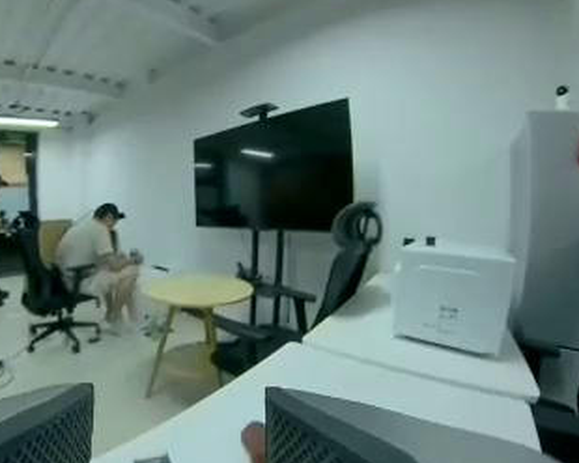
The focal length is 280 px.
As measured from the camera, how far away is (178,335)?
2929 mm

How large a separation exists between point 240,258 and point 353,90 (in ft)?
6.293

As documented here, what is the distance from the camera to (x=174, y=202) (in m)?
3.433

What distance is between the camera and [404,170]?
7.471 ft

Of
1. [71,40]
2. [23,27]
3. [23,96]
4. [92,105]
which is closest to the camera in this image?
[23,27]

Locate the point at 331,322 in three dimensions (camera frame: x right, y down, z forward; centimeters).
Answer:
(16.5, 32.7, 105.6)

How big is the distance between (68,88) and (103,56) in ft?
2.893

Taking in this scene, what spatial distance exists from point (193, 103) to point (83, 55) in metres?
1.579

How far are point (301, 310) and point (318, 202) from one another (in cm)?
71.6

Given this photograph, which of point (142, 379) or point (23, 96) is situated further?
point (23, 96)

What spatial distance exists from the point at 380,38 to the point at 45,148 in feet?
19.097

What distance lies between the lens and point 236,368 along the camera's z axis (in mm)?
1258

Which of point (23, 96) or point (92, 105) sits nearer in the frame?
point (23, 96)

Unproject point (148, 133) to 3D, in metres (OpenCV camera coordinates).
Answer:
(-1.963, -1.506, 3.670)

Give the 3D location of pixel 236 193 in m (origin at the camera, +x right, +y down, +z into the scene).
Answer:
(-0.438, -0.330, 2.388)

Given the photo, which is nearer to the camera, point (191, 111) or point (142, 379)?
point (142, 379)

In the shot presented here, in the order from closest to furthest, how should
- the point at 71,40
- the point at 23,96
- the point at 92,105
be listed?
1. the point at 71,40
2. the point at 23,96
3. the point at 92,105

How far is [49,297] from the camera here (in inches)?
80.62

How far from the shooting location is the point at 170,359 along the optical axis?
168.0cm

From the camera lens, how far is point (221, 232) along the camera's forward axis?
3079 mm

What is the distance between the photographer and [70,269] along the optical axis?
214.0 centimetres

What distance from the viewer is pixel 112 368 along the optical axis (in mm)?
2003

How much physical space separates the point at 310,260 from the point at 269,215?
0.595 meters
